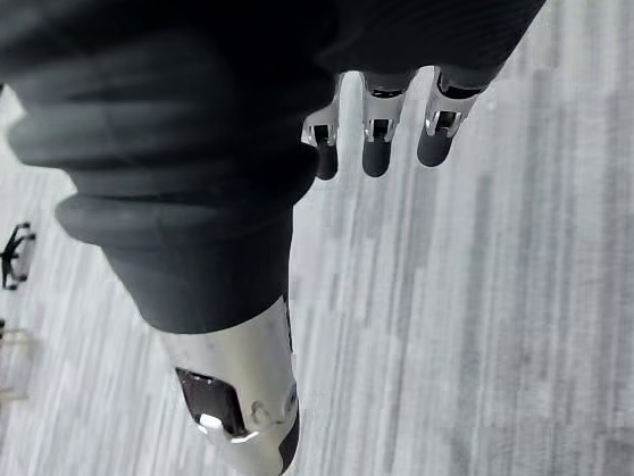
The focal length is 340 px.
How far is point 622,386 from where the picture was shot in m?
0.388

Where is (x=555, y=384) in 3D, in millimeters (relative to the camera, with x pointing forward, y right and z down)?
(429, 305, 188)

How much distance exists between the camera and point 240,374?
7.0 centimetres

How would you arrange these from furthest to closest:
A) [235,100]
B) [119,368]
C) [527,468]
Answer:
[119,368]
[527,468]
[235,100]

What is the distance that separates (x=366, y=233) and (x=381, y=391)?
0.280 meters

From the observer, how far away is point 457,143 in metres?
0.572

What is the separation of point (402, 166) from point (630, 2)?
0.379 meters

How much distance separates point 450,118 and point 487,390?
18.10 inches

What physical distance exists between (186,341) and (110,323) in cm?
145.7

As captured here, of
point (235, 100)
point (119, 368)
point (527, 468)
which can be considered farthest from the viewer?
point (119, 368)

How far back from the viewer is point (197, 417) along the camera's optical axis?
0.251 feet

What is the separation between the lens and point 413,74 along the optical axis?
120 mm

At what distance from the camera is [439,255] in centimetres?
55.7

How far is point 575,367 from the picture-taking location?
1.375ft

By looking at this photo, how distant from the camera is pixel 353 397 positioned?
60.7 centimetres

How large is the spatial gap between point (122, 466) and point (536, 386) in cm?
120.2

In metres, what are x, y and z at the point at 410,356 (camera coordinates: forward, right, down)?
(0.554, 0.153, 0.193)

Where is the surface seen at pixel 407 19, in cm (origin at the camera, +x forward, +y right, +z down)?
(6.5, 1.7, -4.1)

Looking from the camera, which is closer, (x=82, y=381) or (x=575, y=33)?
(x=575, y=33)

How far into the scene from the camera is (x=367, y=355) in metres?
0.603

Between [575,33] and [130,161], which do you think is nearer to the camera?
[130,161]

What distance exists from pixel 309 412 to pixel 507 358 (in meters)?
0.383

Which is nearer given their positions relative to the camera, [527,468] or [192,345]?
[192,345]
